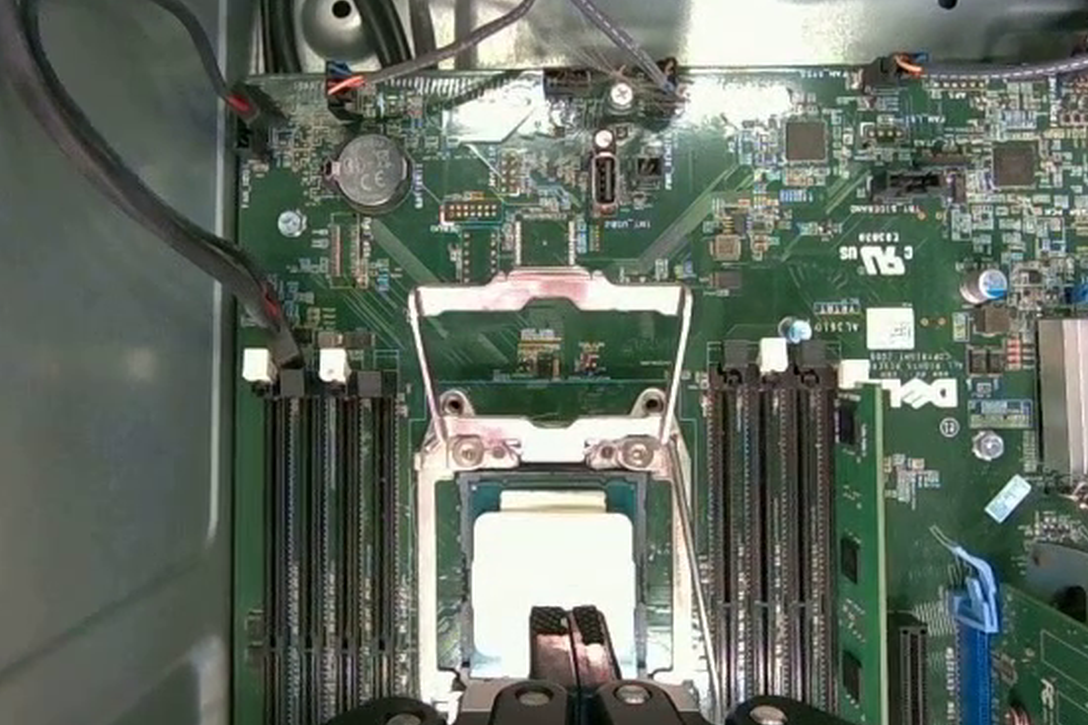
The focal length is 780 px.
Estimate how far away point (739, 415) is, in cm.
21.3
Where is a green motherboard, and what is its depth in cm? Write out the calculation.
Pixel: (816, 265)
Opposite edges: (699, 691), (705, 71)
Size in the image = sqrt((705 - 699)^2 + (691 - 71)^2) = 620 px
True size: about 17.2 cm
Distance = focal length * true size / size in the image = 780 * 17.2 / 620 = 21.6 cm
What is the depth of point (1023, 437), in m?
0.21
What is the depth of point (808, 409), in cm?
21.0
